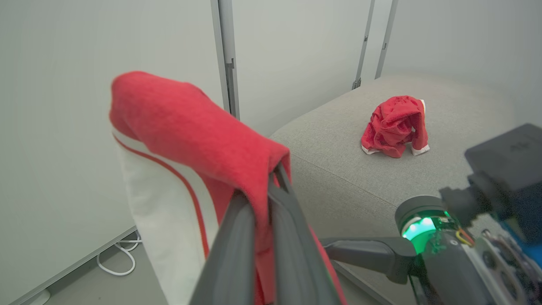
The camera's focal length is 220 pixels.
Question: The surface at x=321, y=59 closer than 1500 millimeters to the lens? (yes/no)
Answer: yes

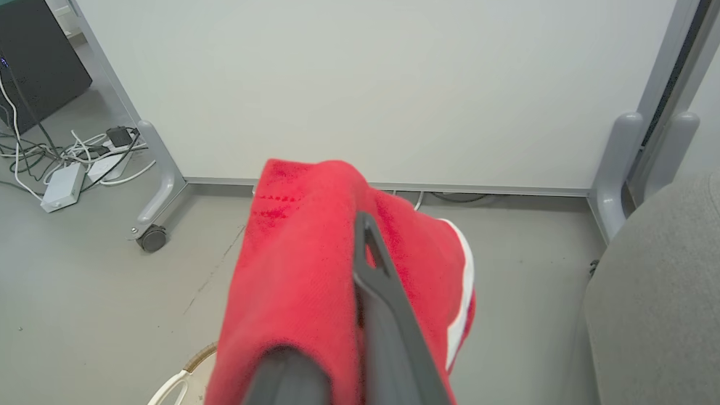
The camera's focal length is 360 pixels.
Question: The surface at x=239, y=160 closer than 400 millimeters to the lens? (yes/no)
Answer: no

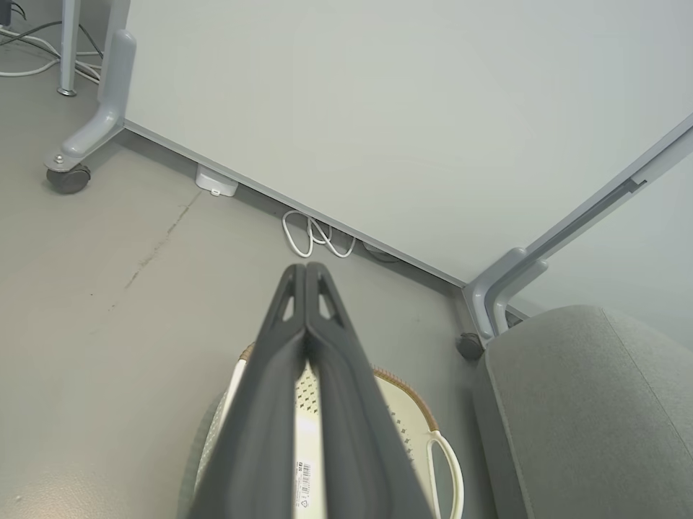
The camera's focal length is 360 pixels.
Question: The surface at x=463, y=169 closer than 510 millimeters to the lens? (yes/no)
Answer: no

